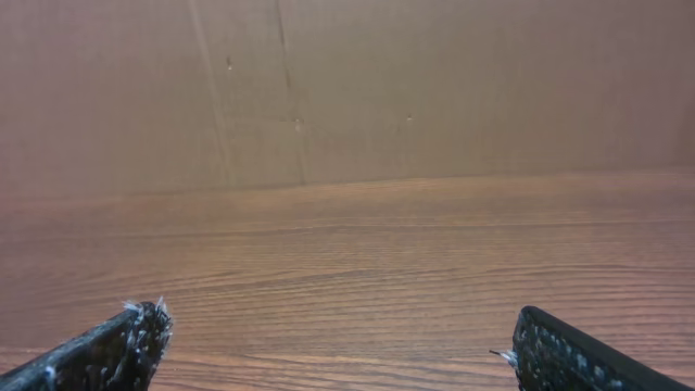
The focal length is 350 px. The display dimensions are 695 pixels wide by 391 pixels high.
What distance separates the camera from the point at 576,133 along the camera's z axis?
564 millimetres

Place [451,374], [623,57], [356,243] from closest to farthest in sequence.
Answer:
1. [451,374]
2. [356,243]
3. [623,57]

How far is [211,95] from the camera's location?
0.612 m

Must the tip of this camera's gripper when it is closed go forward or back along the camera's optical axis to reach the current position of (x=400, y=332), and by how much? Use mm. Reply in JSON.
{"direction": "forward", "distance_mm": 228}

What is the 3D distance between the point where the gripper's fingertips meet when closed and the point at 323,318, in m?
0.270

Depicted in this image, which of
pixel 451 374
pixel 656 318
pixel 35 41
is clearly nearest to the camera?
pixel 451 374

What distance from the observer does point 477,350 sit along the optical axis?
29.7cm

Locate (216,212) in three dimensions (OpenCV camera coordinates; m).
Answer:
(-0.217, 0.032, 0.597)

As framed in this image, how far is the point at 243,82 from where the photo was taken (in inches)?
23.47

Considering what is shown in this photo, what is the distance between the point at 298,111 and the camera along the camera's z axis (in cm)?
60.5

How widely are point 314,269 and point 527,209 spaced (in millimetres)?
308

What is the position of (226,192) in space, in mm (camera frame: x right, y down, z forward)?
(-223, -2, 666)

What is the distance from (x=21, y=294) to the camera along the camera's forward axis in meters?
0.443

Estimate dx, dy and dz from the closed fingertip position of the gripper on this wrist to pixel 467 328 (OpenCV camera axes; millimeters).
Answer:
(112, 87, 223)

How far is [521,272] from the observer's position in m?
0.377

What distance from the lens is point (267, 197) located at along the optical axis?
2.064ft

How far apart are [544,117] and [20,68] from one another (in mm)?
920

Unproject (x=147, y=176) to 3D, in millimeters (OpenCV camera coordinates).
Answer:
(-393, -34, 699)

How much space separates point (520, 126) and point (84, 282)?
0.672m

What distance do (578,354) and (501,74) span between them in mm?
553

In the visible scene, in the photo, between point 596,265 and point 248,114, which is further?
point 248,114

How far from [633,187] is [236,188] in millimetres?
658

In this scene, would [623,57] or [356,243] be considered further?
[623,57]

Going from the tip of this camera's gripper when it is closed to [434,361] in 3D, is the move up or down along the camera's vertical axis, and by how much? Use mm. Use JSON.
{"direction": "down", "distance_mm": 104}

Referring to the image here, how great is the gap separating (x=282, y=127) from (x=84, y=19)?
1.226 feet

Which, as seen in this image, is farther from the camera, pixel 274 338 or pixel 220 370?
pixel 274 338

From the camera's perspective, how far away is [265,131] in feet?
2.064
